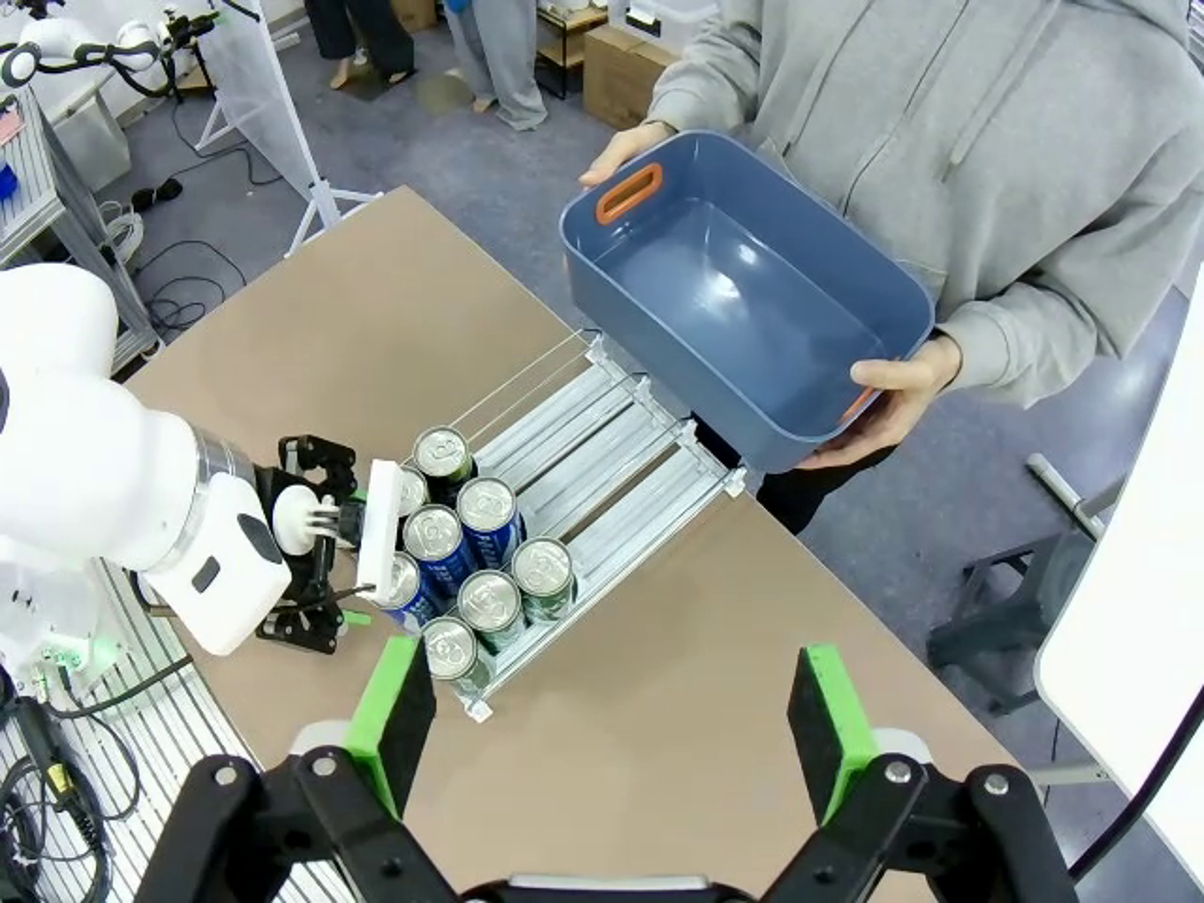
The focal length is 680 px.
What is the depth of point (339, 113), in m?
2.288
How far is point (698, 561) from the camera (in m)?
0.710
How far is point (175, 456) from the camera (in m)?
0.291
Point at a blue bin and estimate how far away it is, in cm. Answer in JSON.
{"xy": [708, 264], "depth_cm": 61.8}
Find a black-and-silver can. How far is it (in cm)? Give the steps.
Pixel: (444, 461)
Endpoints: (426, 475), (470, 454)
Size in pixels = sqrt((470 - 426)**2 + (475 - 454)**2) = 49 px
Real size ~ 4.5 cm
Depth = focal length * real size / size in pixels = 680 * 4.5 / 49 = 62.4 cm
